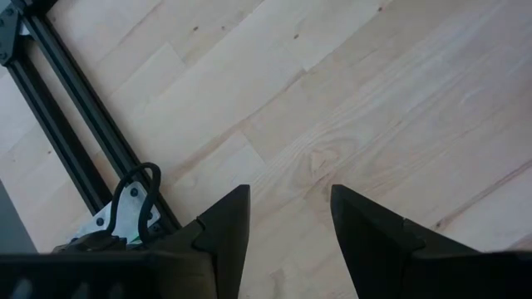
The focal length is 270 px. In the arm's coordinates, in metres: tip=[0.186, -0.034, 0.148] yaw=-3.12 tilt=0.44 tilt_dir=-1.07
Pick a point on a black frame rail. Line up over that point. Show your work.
Black frame rail: at (22, 15)
Where the gripper would land: (313, 177)
Error right in the picture ≈ -0.360 m
Error up in the picture ≈ 0.203 m
Picture right, in the arm's axes = (cos(yaw), sin(yaw)) = (cos(-3.12), sin(-3.12)) = (-1.000, -0.022)
Picture up, in the arm's axes = (-sin(yaw), cos(yaw)) = (0.022, -1.000)
Move = error right · picture right + error up · picture up = -0.360 · (-1.000, -0.022) + 0.203 · (0.022, -1.000) = (0.364, -0.195) m
Goal = tip + move = (0.186, -0.034) + (0.364, -0.195) = (0.550, -0.229) m
Length of the move = √(0.364² + (-0.195)²) = 0.413 m
Lined up already (within 0.02 m)? 0.413 ≥ 0.02, so no
